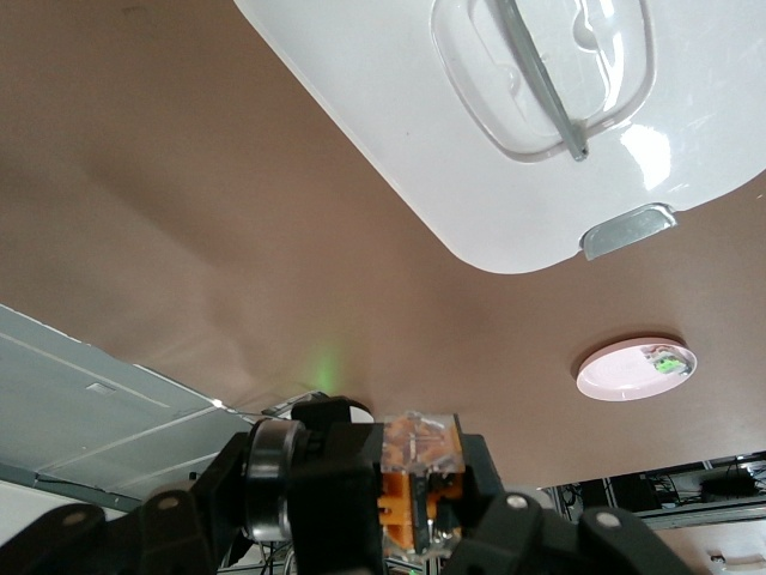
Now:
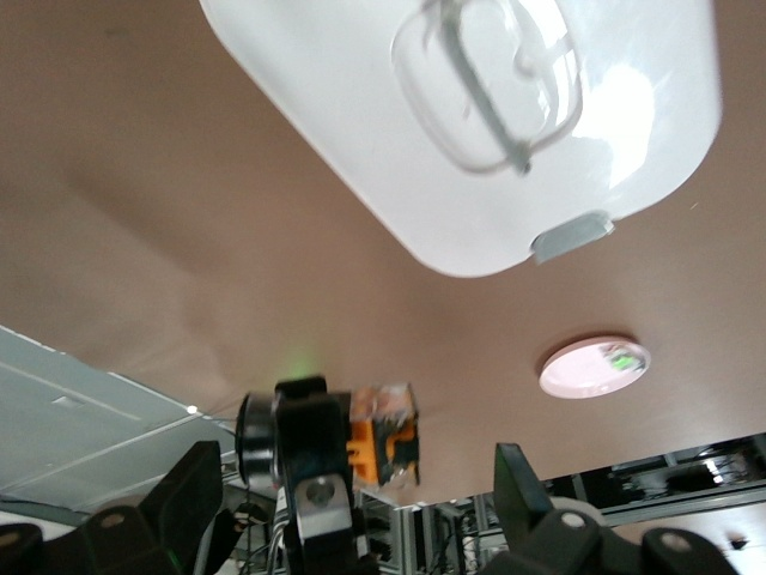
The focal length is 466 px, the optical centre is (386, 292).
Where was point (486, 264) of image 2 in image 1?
[529, 260]
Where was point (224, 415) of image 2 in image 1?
[248, 409]
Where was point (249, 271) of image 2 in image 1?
[273, 264]
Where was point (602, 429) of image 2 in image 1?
[640, 433]
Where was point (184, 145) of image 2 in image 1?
[206, 132]
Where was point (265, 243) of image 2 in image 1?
[289, 235]
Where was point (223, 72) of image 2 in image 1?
[245, 52]
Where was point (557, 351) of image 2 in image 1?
[596, 351]
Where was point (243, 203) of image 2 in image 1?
[267, 193]
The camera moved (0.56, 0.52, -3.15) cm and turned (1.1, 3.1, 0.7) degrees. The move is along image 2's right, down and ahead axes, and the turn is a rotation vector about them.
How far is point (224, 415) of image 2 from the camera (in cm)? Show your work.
Match in image 1: (248, 409)
Lens distortion: small
Without the rotation = (248, 409) rotated by (-1.1, -3.1, -0.7) degrees = (221, 423)
Parallax in y = 423 - 415 = 8 px, too small to triangulate
Depth by eye ≈ 92.8 cm
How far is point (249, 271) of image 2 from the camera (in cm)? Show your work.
Match in image 1: (273, 264)
Lens distortion: small
Without the rotation = (273, 264) rotated by (-1.1, -3.1, -0.7) degrees = (246, 274)
Parallax in x = 246 - 249 = -3 px, too small to triangulate
Depth by eye ≈ 61.9 cm
